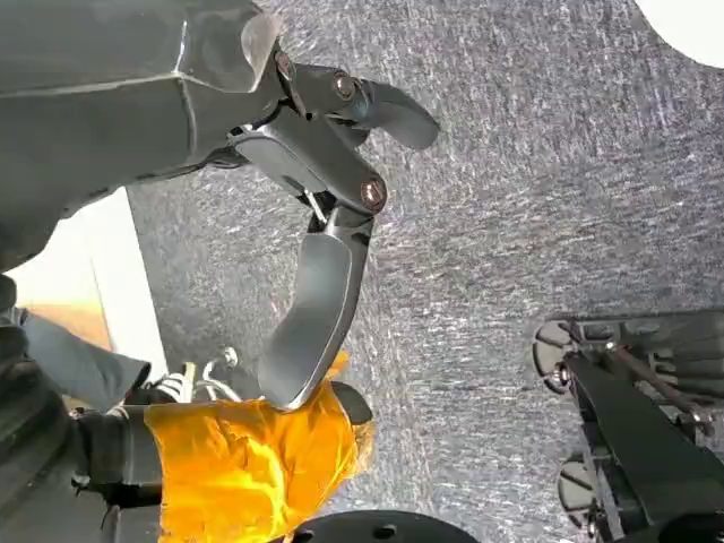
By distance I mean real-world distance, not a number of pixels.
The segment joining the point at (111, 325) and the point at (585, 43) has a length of 127.4 cm.
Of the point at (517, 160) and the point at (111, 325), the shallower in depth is the point at (517, 160).
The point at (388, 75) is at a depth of 78.4 cm.
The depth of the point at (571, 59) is 60.4 cm.
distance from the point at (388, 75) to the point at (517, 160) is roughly 26.4 cm
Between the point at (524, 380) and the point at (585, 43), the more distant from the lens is the point at (524, 380).
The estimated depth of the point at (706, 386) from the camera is 54.7 cm.
